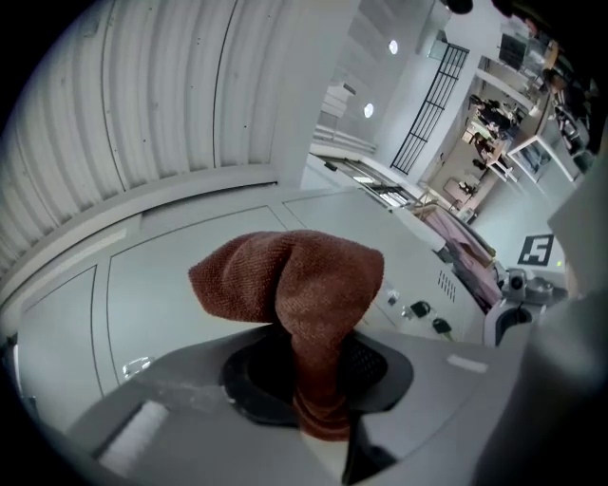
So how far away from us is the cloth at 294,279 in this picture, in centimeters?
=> 6.5
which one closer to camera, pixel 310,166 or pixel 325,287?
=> pixel 325,287
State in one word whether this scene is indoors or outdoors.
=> Indoors
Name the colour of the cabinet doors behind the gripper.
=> Pale grey
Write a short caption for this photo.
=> A gripper holds a brown cloth in front of a pale cabinet in a cluttered room.
